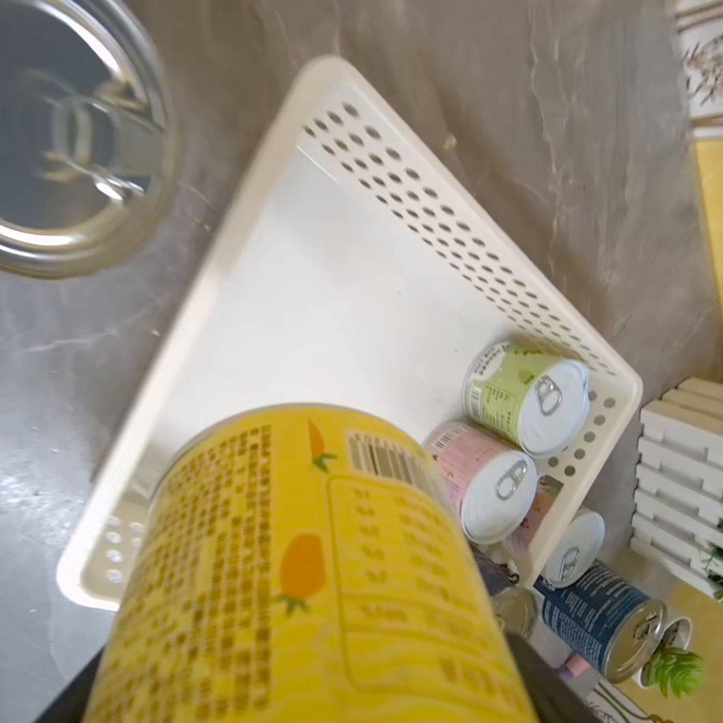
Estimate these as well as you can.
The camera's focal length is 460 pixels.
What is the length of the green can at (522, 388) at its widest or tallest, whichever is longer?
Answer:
99 millimeters.
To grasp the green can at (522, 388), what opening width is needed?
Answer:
67 millimeters.
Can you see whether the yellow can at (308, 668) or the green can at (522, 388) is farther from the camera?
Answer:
The green can.
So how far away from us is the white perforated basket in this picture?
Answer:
317 millimeters.
